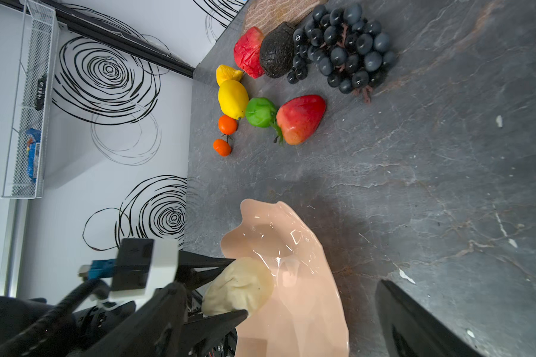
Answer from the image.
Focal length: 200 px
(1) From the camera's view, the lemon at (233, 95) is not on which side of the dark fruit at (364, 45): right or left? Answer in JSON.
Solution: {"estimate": "right"}
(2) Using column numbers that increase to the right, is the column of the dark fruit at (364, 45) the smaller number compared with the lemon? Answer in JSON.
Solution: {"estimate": "no"}
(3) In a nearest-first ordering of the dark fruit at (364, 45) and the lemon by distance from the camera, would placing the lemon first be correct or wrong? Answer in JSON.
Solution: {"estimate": "wrong"}
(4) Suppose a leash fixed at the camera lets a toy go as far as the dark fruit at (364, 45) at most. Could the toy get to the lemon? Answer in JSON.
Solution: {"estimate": "no"}
